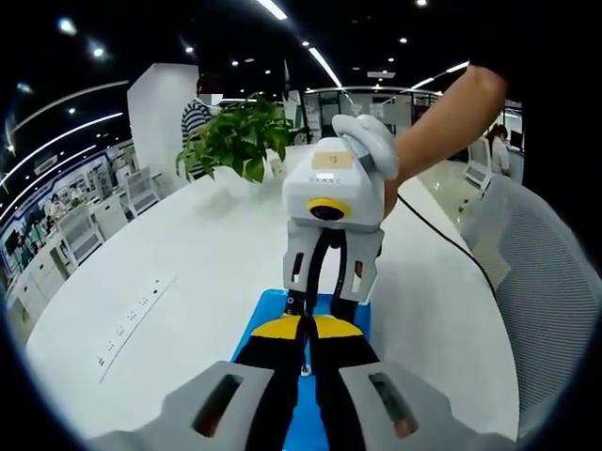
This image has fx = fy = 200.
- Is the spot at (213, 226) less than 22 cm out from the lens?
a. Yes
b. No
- b
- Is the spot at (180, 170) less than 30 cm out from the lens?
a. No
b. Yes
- a
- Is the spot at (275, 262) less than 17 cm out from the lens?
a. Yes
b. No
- b
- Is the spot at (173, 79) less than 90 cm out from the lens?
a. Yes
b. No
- b
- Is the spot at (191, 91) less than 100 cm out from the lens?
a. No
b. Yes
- a
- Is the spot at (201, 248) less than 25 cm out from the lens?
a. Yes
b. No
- b
